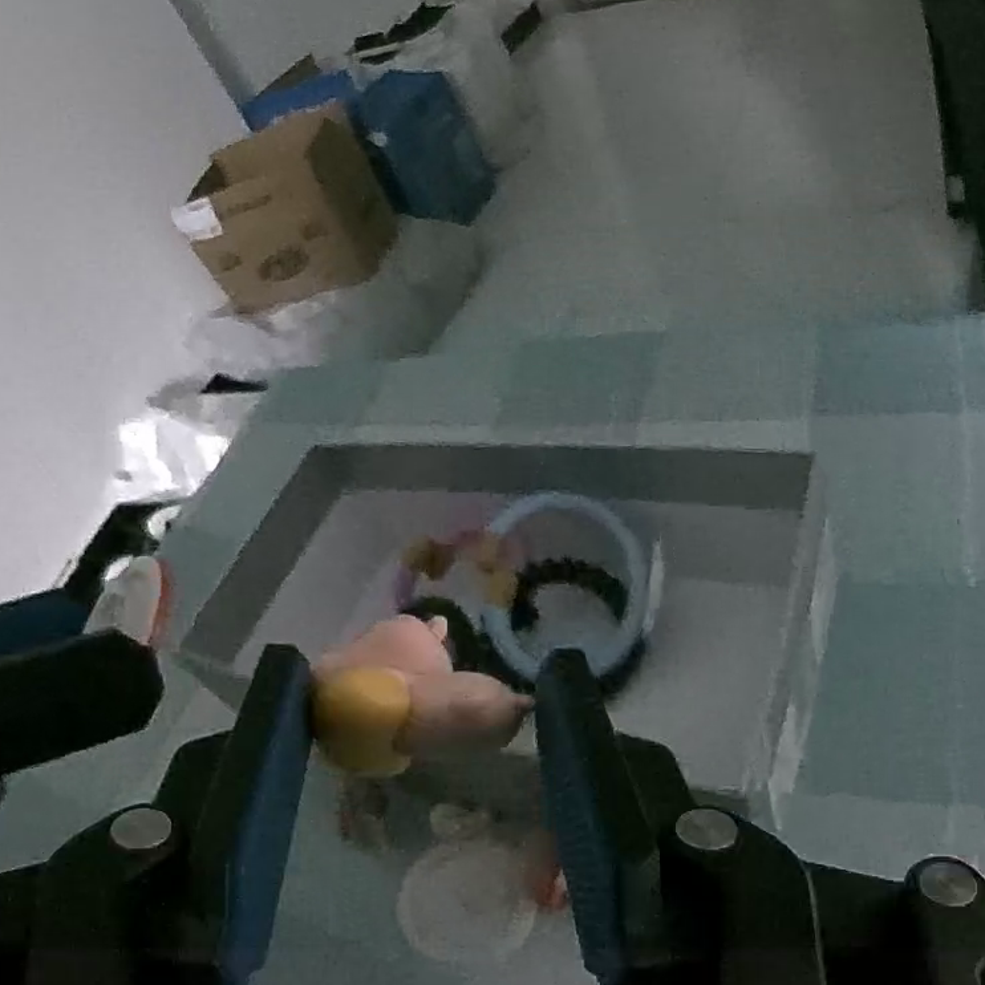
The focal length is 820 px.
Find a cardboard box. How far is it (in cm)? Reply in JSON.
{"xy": [290, 217], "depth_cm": 114.7}
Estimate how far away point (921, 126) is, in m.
1.11
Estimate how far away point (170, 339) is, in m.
1.25
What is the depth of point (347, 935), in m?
0.22
